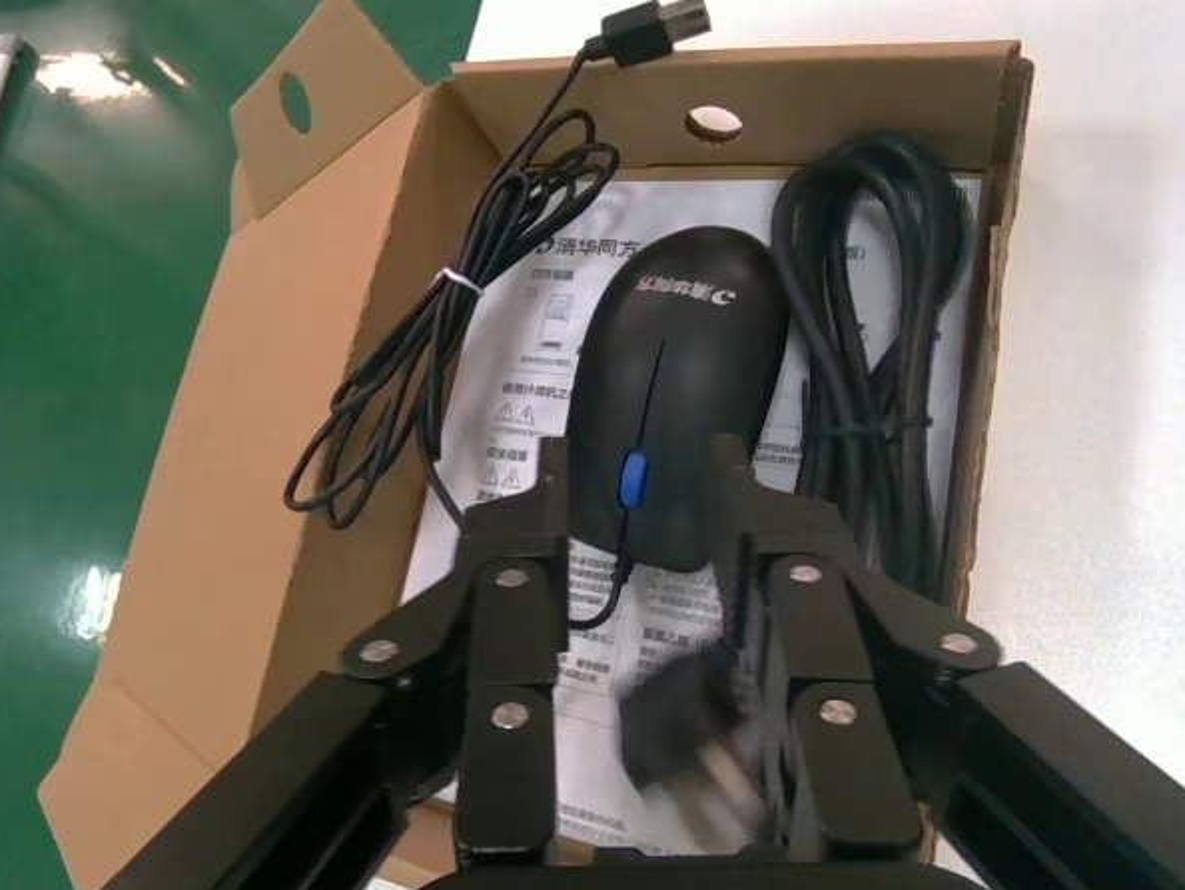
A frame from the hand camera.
width of the mouse? (in centimetres) Answer in a sentence.
A grasp on the mouse requires a jaw opening of about 6.0 cm.
Check the length of the mouse. (in centimetres) Answer in a sentence.
A ruler laid along the mouse would read about 10.8 cm.
